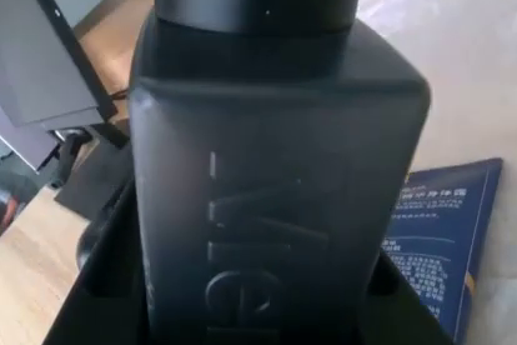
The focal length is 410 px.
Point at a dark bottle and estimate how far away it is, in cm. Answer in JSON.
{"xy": [279, 96], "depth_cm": 4.9}
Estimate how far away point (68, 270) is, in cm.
52.5
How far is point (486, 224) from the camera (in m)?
0.21
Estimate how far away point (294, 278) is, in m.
0.07
